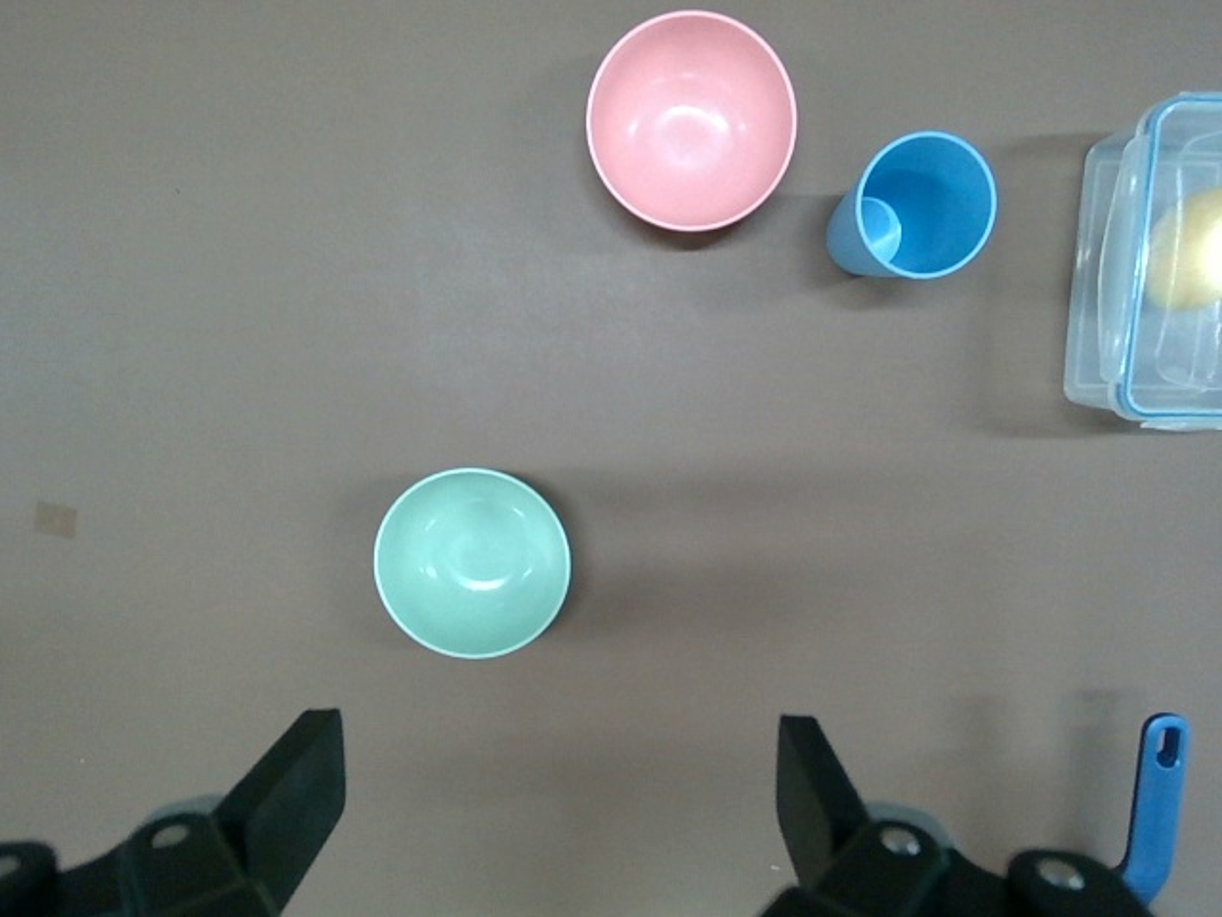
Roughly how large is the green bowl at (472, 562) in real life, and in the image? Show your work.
Physical size ≈ 13.6 cm
Edges: (375, 563), (569, 563)
Apparent size = 569 - 375 = 194 px
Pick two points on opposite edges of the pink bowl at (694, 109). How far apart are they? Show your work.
Physical size ≈ 13.4 cm
Edges: (587, 121), (795, 121)
Apparent size = 795 - 587 = 208 px
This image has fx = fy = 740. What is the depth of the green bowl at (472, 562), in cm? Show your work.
Distance from the camera = focal length * physical size / apparent size = 740 * 13.6 / 194 = 51.9 cm
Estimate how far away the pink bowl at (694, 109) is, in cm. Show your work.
Distance from the camera = focal length * physical size / apparent size = 740 * 13.4 / 208 = 47.7 cm
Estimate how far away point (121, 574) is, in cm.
55.8
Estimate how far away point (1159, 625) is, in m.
0.573
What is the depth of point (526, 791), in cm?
58.6
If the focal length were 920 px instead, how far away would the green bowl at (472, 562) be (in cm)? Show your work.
Distance from the camera = focal length * physical size / apparent size = 920 * 13.6 / 194 = 64.5 cm
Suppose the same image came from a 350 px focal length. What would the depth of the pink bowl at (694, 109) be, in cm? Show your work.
Distance from the camera = focal length * physical size / apparent size = 350 * 13.4 / 208 = 22.5 cm
